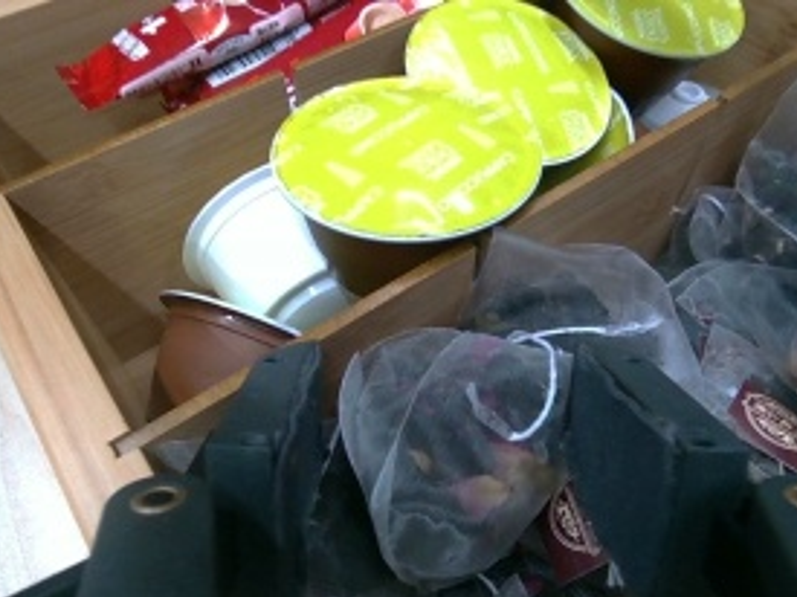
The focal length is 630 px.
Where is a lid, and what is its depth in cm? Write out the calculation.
Position in the image: (407, 166)
Edges: (275, 146), (540, 175)
Apparent span = √((540 - 275)² + (175 - 146)²) = 267 px
Physical span ≈ 5.2 cm
Depth = focal length · physical span / apparent span = 630 · 5.2 / 267 = 12.3 cm
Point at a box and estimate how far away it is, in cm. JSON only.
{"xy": [73, 189], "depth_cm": 13.5}
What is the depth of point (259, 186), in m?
0.147
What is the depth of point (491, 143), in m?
0.123
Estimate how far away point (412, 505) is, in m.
0.099
